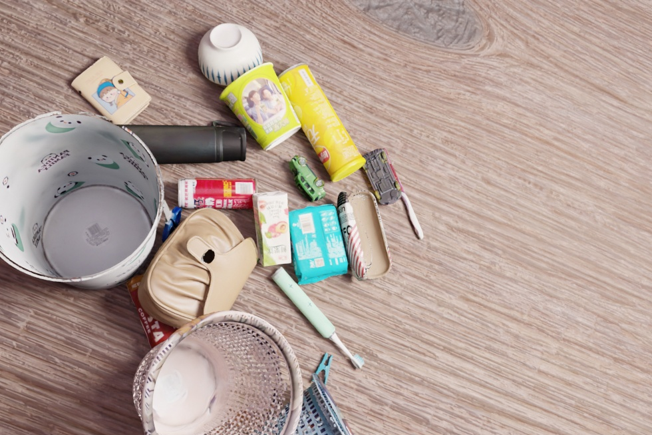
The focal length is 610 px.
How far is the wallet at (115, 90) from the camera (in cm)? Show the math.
Edges: (87, 68), (137, 116)
Actual size across the view: about 12.1 cm
Apparent size = sqrt((137 - 87)^2 + (116 - 68)^2) = 69 px
Depth = focal length * actual size / apparent size = 610 * 12.1 / 69 = 107.0 cm
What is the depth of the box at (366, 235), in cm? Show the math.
Edges: (354, 192), (373, 279)
Actual size across the view: about 15.7 cm
Apparent size = sqrt((373 - 354)^2 + (279 - 192)^2) = 89 px
Depth = focal length * actual size / apparent size = 610 * 15.7 / 89 = 107.6 cm
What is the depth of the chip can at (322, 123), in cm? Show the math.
Edges: (290, 67), (351, 174)
Actual size across the view: about 22.4 cm
Apparent size = sqrt((351 - 290)^2 + (174 - 67)^2) = 123 px
Depth = focal length * actual size / apparent size = 610 * 22.4 / 123 = 111.1 cm
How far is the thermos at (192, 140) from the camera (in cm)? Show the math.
Edges: (135, 134), (246, 130)
Actual size across the view: about 19.1 cm
Apparent size = sqrt((246 - 135)^2 + (134 - 130)^2) = 111 px
Depth = focal length * actual size / apparent size = 610 * 19.1 / 111 = 105.0 cm
